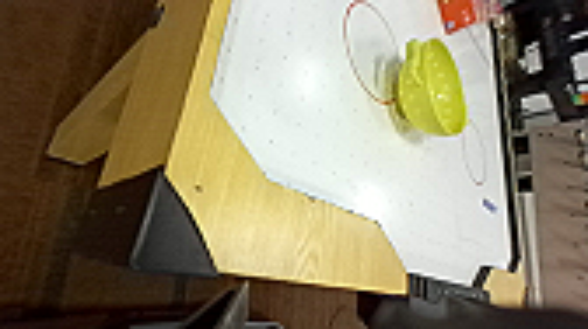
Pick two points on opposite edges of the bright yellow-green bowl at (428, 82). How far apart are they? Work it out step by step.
True size ≈ 10.3 cm
Opposite edges: (422, 45), (437, 135)
Size in the image = sqrt((437 - 422)^2 + (135 - 45)^2) = 91 px
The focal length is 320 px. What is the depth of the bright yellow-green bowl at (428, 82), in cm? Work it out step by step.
Depth = focal length * true size / size in the image = 320 * 10.3 / 91 = 36.2 cm
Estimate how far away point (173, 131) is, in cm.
19.7
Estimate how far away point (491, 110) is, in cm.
77.0
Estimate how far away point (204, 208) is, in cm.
20.4
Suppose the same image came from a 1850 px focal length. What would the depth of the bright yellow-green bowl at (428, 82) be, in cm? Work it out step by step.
Depth = focal length * true size / size in the image = 1850 * 10.3 / 91 = 209.4 cm
